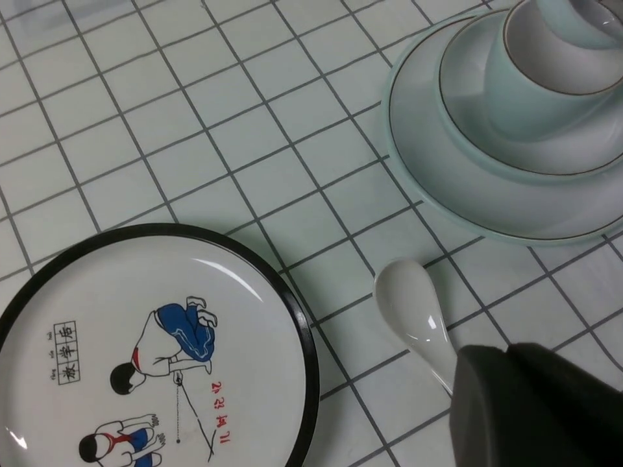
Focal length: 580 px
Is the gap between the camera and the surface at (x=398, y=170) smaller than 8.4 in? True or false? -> False.
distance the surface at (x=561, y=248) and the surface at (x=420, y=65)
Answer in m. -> Estimated: 0.153 m.
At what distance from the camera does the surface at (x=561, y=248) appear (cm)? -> It's about 38.6 cm away.
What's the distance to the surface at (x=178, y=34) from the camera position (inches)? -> Around 17.3 in.
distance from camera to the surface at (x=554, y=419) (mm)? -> Roughly 96 mm from the viewpoint.
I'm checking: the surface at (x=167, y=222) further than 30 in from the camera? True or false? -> False.
